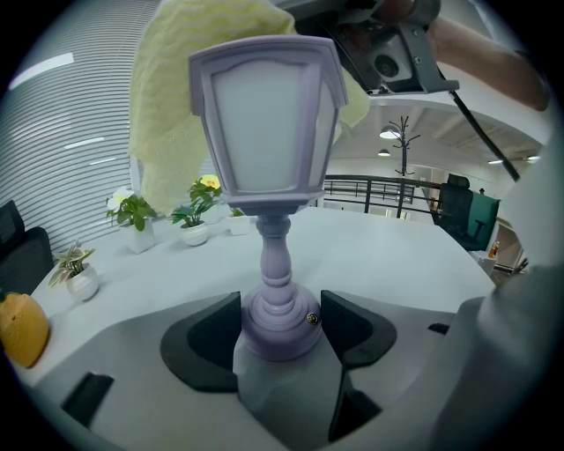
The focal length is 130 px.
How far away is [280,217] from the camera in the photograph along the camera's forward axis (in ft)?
0.205

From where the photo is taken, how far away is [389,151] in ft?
9.181

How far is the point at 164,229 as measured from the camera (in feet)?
1.190

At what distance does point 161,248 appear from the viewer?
0.773ft

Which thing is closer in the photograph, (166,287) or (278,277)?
(278,277)

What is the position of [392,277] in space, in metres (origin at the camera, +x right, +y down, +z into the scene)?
(0.150, 0.070, 0.144)

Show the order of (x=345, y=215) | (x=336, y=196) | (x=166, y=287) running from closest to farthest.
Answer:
(x=166, y=287) < (x=345, y=215) < (x=336, y=196)

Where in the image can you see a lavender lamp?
(270,115)

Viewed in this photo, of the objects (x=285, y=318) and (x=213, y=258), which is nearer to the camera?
(x=285, y=318)

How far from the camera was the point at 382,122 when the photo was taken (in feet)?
7.794

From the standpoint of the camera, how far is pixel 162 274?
0.515 feet

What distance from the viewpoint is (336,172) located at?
142.65 inches

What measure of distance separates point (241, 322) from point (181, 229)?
9.25 inches

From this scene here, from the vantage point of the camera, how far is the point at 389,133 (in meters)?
2.365

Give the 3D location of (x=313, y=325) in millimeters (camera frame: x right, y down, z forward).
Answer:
(21, 68, 77)

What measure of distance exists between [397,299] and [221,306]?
0.175 metres

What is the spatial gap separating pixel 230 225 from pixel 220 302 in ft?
0.791

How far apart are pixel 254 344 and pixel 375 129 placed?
168.24 inches
